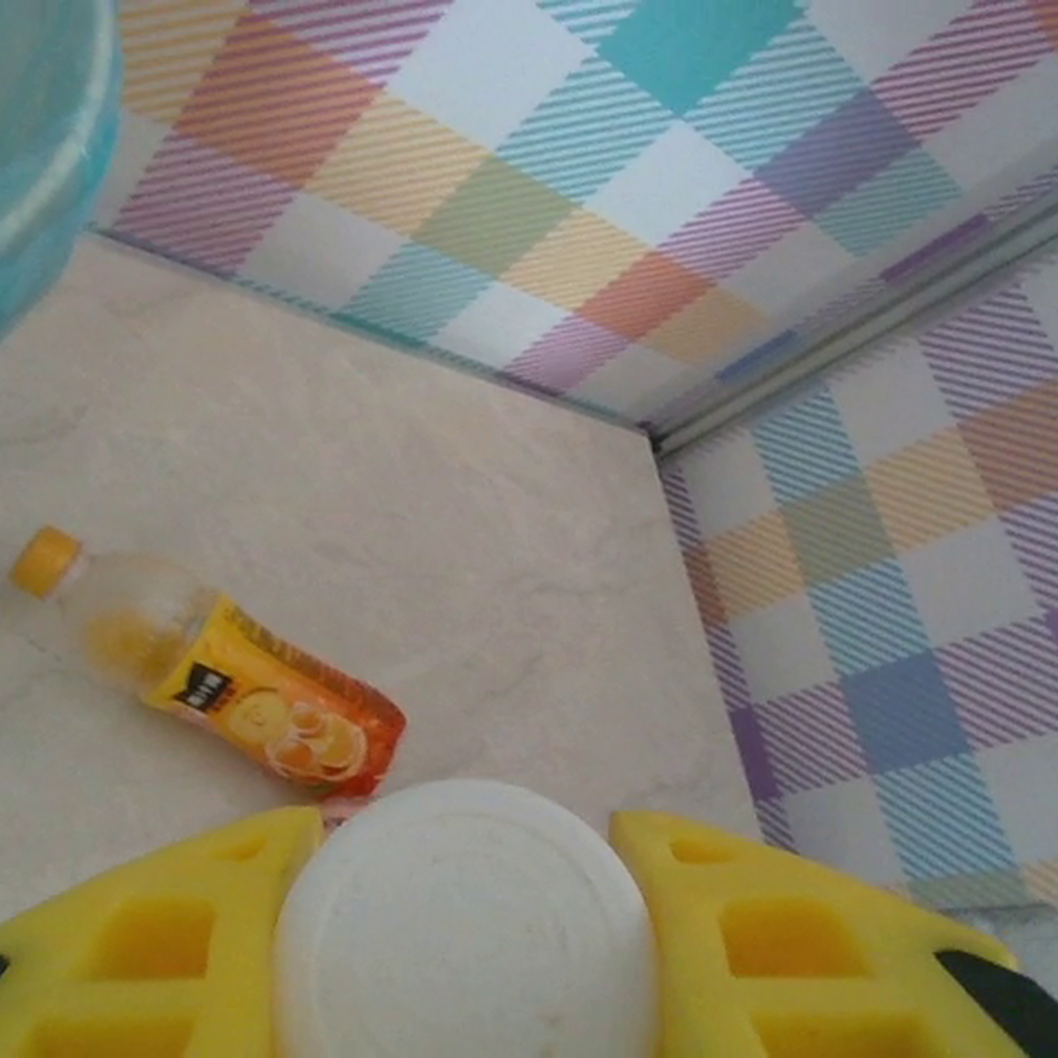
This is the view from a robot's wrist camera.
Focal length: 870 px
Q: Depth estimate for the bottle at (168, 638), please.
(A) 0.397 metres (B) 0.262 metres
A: A
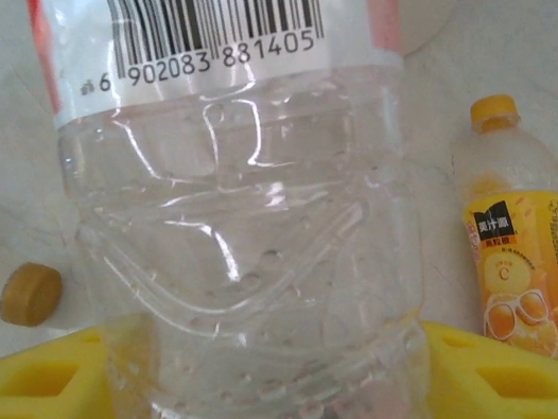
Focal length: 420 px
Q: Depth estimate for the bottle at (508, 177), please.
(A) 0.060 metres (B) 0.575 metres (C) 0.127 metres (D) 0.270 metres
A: D
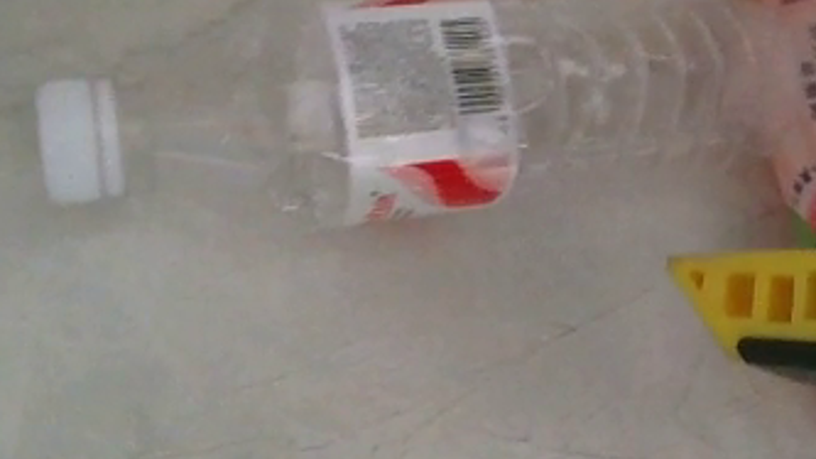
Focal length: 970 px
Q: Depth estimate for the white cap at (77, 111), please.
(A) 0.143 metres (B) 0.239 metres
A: B
